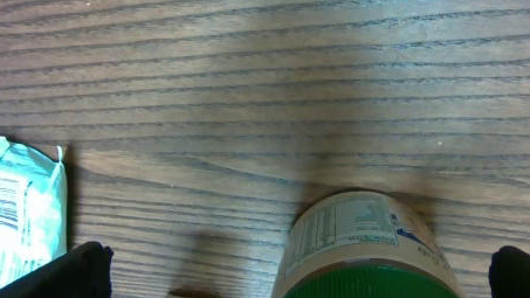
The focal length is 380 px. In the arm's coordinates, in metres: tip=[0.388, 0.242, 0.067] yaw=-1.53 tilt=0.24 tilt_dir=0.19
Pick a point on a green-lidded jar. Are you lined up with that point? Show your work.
Green-lidded jar: pixel (366, 284)
Spot straight below the gripper: (317, 174)
Error right in the image ≈ 0.015 m
Error up in the image ≈ -0.007 m
Image right, in the arm's axes = (cos(yaw), sin(yaw)) = (cos(-1.53), sin(-1.53)) = (0.041, -0.999)
Image up, in the arm's axes = (-sin(yaw), cos(yaw)) = (0.999, 0.041)
Move = error right · image right + error up · image up = 0.015 · (0.041, -0.999) + (-0.007) · (0.999, 0.041) = (-0.006, -0.015) m
Goal = tip + move = (0.388, 0.242) + (-0.006, -0.015) = (0.382, 0.227) m
Length of the move = √((-0.006)² + (-0.015)²) = 0.016 m
Lined up (within 0.02 m)? 0.016 < 0.02, so yes
